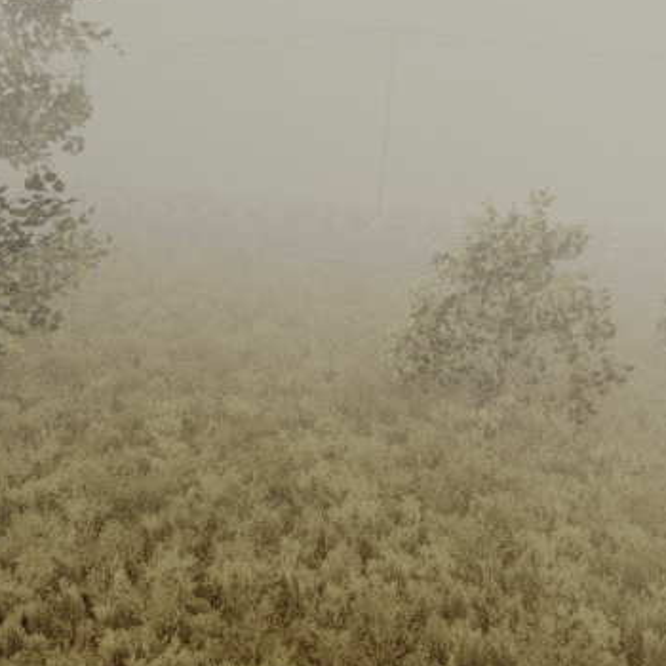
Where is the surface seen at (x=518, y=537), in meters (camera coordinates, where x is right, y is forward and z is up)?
(2.05, 6.66, -2.20)

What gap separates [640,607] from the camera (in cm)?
569

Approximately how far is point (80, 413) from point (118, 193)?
3498 cm

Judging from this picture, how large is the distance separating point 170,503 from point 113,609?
1939mm

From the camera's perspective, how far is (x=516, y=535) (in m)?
6.66

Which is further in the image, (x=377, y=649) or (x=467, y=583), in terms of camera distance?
(x=467, y=583)

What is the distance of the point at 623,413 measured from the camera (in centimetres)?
1005

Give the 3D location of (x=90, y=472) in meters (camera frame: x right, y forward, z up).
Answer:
(-2.64, 7.35, -1.51)

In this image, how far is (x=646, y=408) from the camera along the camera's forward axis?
35.4ft

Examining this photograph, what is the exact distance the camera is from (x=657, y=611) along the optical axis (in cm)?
558

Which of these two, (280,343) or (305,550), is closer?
(305,550)

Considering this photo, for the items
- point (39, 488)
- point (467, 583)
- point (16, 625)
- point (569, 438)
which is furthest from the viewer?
point (569, 438)

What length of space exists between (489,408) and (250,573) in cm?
522

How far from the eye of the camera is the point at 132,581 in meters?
6.69

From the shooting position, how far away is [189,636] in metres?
5.92

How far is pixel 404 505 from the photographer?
7.47m

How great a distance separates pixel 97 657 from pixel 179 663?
27.8 inches

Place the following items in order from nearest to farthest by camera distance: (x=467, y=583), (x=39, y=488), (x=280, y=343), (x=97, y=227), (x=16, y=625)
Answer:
(x=16, y=625), (x=467, y=583), (x=39, y=488), (x=280, y=343), (x=97, y=227)

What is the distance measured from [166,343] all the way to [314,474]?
6348 millimetres

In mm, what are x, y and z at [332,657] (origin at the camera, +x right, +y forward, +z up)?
(37, 5452, -2702)

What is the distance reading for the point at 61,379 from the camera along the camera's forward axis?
10529mm

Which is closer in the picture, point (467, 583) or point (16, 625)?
point (16, 625)

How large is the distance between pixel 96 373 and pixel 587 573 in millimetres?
8915
